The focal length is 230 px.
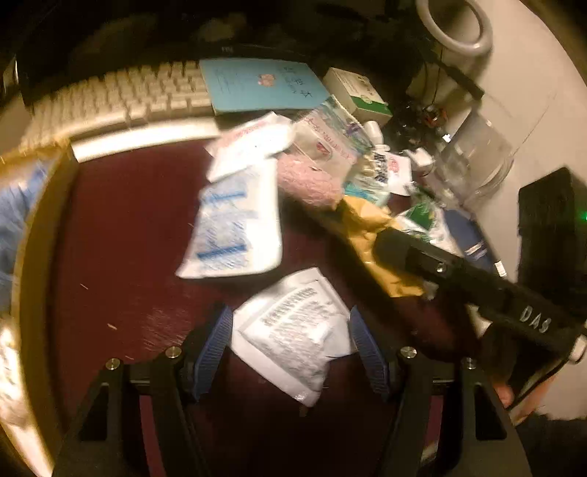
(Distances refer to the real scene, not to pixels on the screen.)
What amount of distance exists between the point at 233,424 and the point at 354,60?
463 mm

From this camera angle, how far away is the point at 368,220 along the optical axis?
116 millimetres

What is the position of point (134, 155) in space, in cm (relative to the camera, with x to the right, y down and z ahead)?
(-14.9, -8.8, 16.3)

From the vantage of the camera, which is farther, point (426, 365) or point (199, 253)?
point (199, 253)

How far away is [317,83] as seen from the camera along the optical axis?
25.8 centimetres

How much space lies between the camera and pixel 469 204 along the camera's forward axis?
272 mm

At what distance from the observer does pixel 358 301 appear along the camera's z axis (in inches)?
6.02

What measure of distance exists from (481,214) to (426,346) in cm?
26.7

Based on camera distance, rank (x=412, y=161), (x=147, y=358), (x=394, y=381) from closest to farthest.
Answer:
(x=394, y=381) → (x=147, y=358) → (x=412, y=161)

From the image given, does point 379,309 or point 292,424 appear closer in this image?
point 292,424

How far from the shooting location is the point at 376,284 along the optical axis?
0.17 m

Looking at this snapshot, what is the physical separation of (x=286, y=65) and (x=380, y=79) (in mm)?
164

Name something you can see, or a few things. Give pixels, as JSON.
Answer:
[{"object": "pale wall", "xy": [531, 95]}]

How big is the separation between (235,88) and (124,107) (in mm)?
132

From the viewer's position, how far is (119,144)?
0.536ft

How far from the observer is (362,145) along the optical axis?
19.0 cm

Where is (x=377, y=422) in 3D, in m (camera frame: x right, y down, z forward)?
(0.056, 0.114, 0.109)

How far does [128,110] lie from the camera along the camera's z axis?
0.529ft
